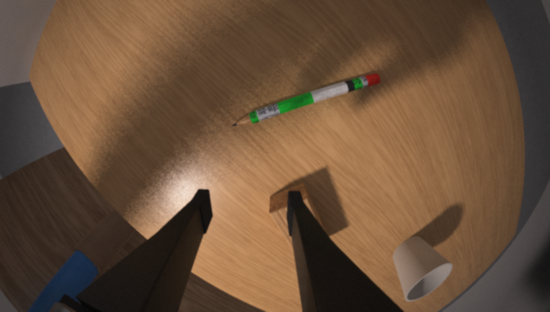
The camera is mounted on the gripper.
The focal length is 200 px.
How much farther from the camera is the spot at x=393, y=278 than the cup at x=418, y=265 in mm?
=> 88 millimeters.
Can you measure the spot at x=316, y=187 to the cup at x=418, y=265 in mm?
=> 181 millimeters.
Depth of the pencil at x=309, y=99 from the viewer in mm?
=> 168 millimeters.
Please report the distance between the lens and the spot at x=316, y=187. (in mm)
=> 207 millimeters.
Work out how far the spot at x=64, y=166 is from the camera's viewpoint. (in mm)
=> 378 millimeters.
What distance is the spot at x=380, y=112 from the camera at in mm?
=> 180 millimeters.
